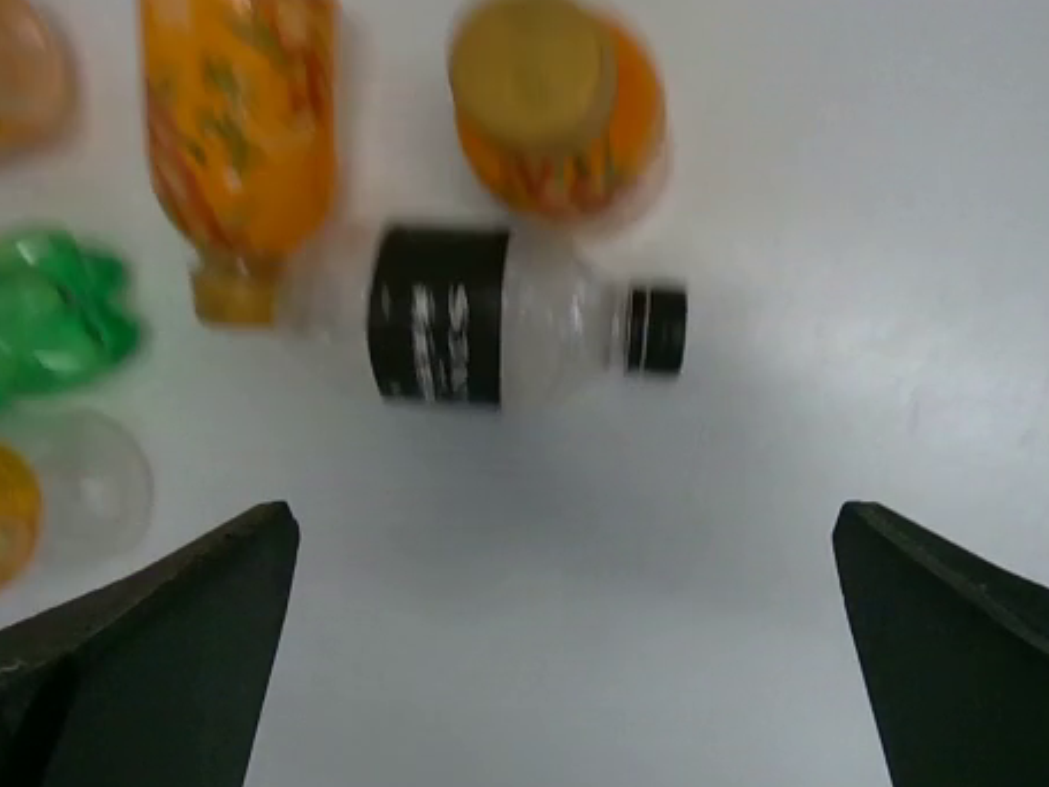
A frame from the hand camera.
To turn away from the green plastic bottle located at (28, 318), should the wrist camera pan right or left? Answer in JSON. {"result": "right"}
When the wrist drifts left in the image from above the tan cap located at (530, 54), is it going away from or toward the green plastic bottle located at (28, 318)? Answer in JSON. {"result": "toward"}
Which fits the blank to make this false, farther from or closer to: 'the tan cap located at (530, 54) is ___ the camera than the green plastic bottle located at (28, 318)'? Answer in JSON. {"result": "farther from"}
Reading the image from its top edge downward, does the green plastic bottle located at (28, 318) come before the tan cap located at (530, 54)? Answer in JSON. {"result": "no"}
